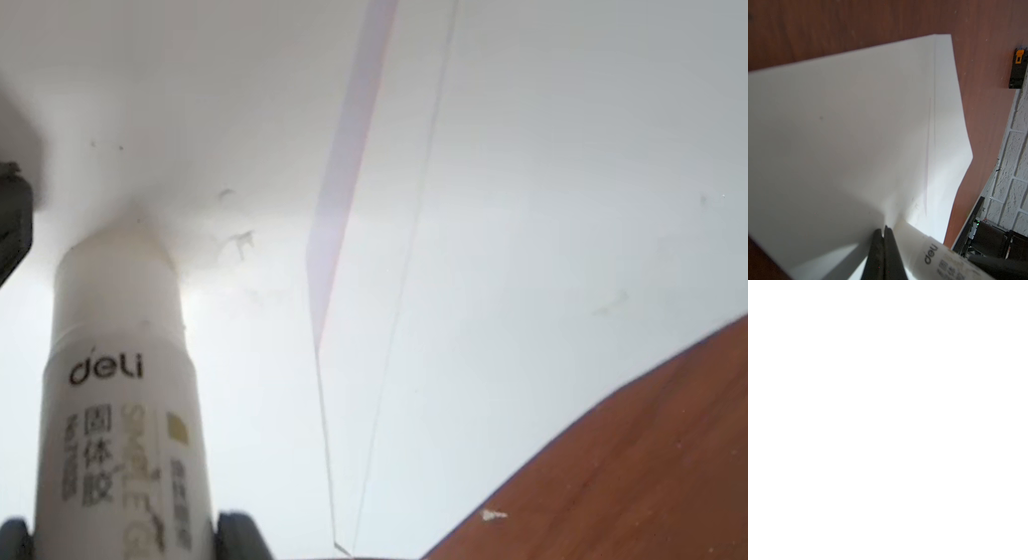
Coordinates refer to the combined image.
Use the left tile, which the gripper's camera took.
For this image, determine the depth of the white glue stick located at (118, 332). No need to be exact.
0.10 m.

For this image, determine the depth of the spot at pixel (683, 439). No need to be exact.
0.21 m.

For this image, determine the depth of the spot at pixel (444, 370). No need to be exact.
0.16 m.

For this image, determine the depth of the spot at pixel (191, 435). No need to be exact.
0.10 m.

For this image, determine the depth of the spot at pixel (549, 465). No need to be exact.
0.20 m.

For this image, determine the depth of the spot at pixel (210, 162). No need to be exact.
0.11 m.

